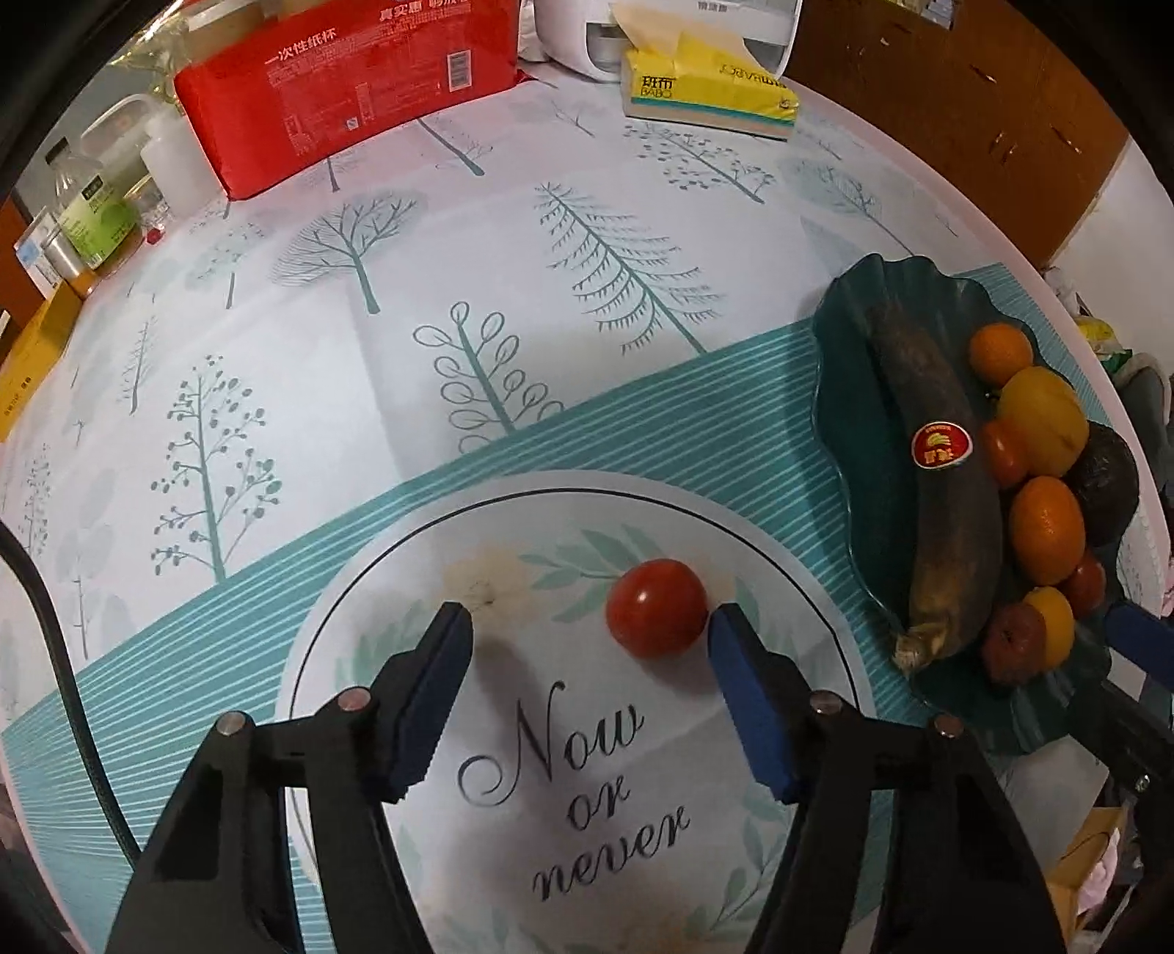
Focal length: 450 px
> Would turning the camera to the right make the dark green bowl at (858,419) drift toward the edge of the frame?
no
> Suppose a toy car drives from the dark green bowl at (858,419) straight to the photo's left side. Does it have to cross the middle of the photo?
yes
